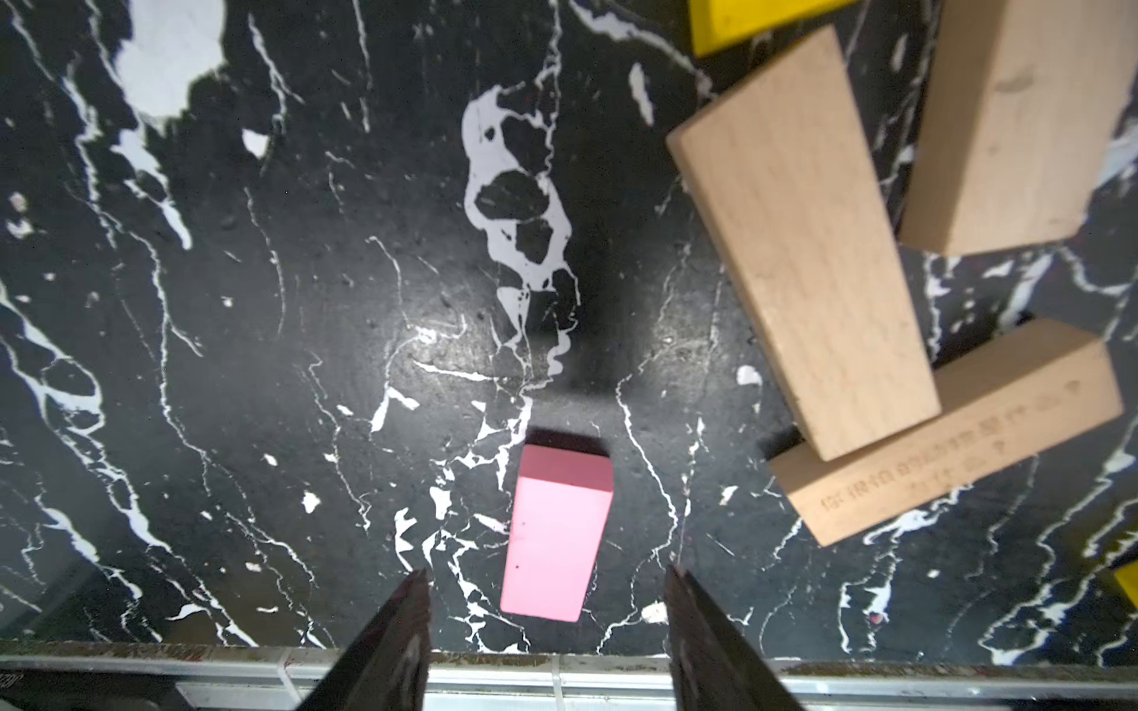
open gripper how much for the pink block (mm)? about 28mm
